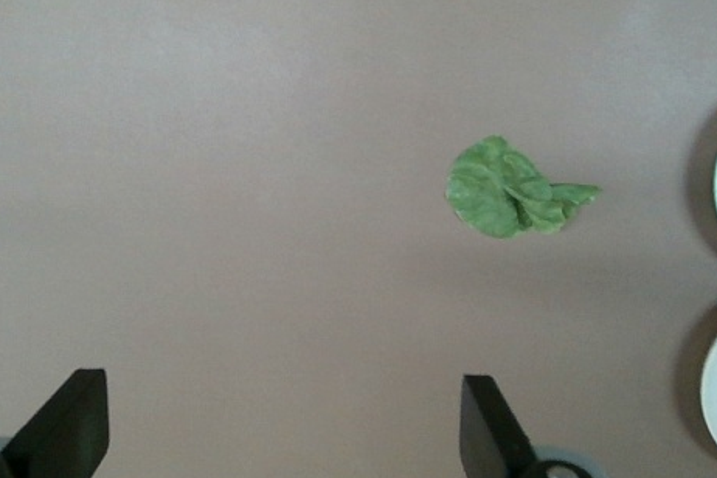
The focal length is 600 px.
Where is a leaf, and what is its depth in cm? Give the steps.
Location: (498, 193)
Edges: (454, 164), (565, 223)
Size in pixels = sqrt((565 - 454)^2 + (223 - 164)^2) = 126 px
True size: about 12.0 cm
Distance = focal length * true size / size in pixels = 600 * 12.0 / 126 = 57.1 cm
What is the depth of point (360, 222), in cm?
60.1
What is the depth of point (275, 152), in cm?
60.0
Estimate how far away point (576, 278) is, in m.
0.59
